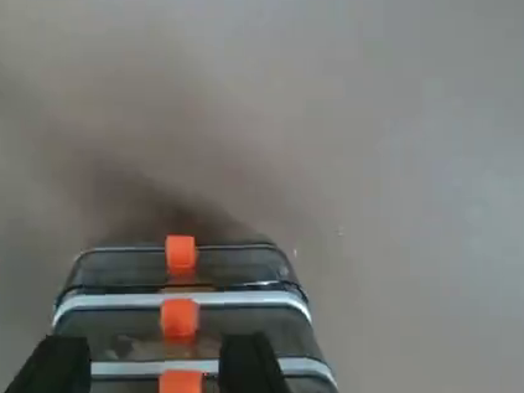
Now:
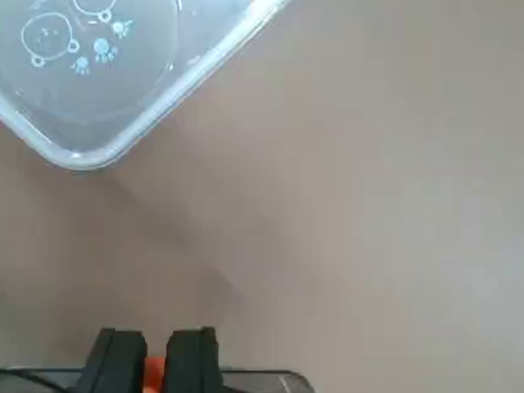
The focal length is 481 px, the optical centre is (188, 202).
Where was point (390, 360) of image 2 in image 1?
[474, 213]
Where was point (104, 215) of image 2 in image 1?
[143, 12]
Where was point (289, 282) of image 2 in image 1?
[355, 104]
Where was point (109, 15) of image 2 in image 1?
out of view
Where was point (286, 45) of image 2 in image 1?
out of view
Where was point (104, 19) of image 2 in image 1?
out of view
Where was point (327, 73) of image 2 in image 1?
out of view
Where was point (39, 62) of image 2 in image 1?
out of view
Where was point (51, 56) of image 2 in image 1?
out of view
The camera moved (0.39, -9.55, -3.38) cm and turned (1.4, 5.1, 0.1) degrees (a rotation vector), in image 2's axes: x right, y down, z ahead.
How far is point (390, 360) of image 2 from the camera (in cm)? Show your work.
Match in image 1: (474, 213)
Lens distortion: small
Corrected for the turn = (474, 213) rotated by (-1.4, -5.1, -0.1) degrees = (419, 224)
Disparity in y = 224 - 360 = -136 px
Pixels from centre = 224 - 202 = 22 px
Depth = (focal length × move down - pixels from centre × move ahead) / disparity = (481 × (-9.55) - 22 × (-3.38)) / (-136) = (-4593.55 - (-74.36)) / (-136) = -4519.19 / (-136) = 33.2 cm
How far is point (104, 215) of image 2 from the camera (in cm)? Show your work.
Match in image 1: (143, 12)
Lens distortion: small
Corrected for the turn = (143, 12) rotated by (-1.4, -5.1, -0.1) degrees = (100, 23)
Disparity in y = 23 - 215 = -192 px
Pixels from centre = 23 - 202 = -179 px
Depth = (focal length × move down - pixels from centre × move ahead) / disparity = (481 × (-9.55) - (-179) × (-3.38)) / (-192) = (-4593.55 - 605.02) / (-192) = -5198.57 / (-192) = 27.1 cm
